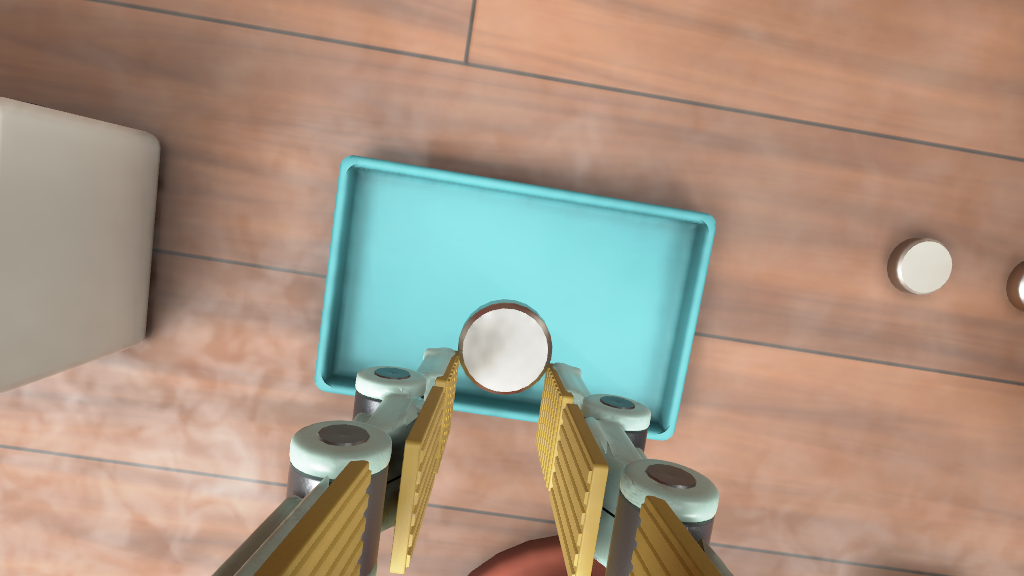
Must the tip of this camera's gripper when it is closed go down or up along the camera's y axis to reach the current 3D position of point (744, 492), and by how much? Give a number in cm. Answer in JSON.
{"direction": "down", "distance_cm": 9.1}

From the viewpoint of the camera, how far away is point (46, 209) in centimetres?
25.5

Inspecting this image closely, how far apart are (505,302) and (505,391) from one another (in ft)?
0.111

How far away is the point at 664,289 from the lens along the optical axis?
350 millimetres

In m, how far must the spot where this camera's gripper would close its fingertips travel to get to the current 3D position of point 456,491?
0.199

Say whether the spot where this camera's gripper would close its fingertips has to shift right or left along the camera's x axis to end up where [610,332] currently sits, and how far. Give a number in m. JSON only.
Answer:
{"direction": "right", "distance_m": 0.067}

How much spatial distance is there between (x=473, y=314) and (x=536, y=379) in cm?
3.4

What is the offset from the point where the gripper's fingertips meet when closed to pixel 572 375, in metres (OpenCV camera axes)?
(0.026, -0.014, 0.006)

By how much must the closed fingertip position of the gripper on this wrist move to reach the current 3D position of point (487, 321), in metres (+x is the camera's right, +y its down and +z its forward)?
(-0.004, -0.033, 0.014)

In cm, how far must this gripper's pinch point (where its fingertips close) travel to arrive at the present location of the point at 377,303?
17.4

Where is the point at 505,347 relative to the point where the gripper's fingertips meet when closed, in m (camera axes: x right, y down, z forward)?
(0.002, -0.023, 0.015)

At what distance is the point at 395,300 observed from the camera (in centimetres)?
34.7

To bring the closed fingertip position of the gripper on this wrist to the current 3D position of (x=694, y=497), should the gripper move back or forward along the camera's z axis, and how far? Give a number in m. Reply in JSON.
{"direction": "back", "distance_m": 0.080}

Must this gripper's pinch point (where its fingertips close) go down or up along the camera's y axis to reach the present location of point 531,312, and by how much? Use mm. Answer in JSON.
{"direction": "up", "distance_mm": 36}

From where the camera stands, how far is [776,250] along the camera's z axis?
0.355 meters

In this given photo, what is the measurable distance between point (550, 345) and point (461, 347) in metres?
0.033

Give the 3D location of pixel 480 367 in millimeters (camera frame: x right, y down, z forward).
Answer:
(-12, 30, 211)

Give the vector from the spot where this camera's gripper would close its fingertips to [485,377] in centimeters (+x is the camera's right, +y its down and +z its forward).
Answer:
(-0.5, -1.1, 1.6)

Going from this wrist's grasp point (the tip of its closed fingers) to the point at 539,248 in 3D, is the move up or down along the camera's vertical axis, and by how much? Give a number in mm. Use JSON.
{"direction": "up", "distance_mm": 69}

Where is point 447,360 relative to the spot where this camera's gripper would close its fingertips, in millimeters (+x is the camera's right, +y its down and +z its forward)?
(-18, -20, 2)
